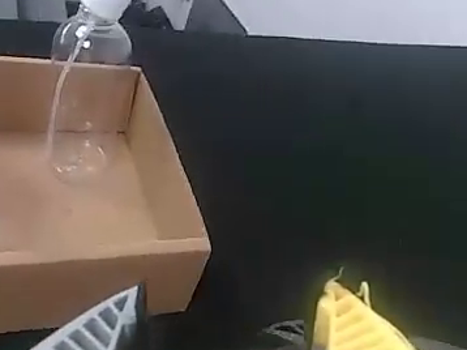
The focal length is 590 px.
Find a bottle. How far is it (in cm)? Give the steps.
Position in the image: (91, 37)
Edges: (54, 42), (127, 59)
Span in the image = √((127 − 54)² + (59 − 42)²) = 75 px
True span ≈ 4.4 cm
Distance = focal length × true span / span in the image = 590 × 4.4 / 75 = 34.6 cm
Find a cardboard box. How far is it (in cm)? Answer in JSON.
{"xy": [106, 222], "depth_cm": 35.8}
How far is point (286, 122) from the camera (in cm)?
48.7
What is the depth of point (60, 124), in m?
0.375
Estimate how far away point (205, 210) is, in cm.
38.4
